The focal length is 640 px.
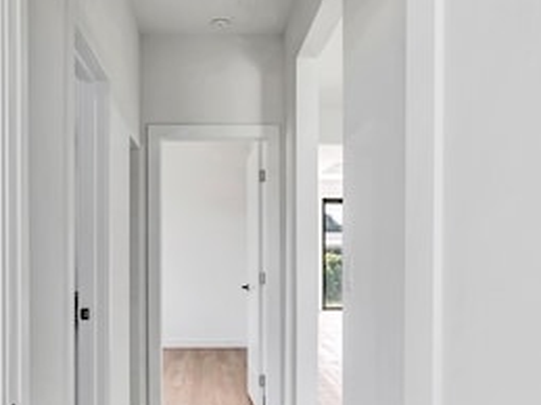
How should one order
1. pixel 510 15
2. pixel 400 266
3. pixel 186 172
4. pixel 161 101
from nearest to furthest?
pixel 510 15, pixel 400 266, pixel 161 101, pixel 186 172

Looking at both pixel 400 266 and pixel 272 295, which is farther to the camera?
pixel 272 295

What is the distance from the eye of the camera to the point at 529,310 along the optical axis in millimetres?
828

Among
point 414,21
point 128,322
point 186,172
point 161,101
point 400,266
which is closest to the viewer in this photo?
point 414,21

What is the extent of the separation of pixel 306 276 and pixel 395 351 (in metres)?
2.02

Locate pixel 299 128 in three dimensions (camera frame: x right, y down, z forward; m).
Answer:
(0.16, -0.41, 3.78)

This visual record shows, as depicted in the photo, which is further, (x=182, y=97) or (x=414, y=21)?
(x=182, y=97)

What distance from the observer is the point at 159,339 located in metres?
4.17

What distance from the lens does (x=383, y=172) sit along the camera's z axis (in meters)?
1.83

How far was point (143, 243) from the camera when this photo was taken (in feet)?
13.6

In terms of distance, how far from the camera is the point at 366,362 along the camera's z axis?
197cm

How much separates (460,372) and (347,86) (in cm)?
148

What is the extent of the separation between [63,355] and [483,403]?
1440 mm

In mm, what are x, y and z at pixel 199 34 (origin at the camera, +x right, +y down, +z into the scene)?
(-480, -1081, 4290)

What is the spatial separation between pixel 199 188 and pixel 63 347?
5686 millimetres

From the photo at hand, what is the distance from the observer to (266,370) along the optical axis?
426 cm

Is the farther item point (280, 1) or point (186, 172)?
point (186, 172)

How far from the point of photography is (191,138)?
4.27 m

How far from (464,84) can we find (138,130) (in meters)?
3.35

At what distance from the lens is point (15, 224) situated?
3.96 ft

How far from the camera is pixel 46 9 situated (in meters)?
2.00

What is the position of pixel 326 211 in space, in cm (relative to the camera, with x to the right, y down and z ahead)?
(90, 19, 1069)

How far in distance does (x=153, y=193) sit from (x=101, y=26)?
156cm
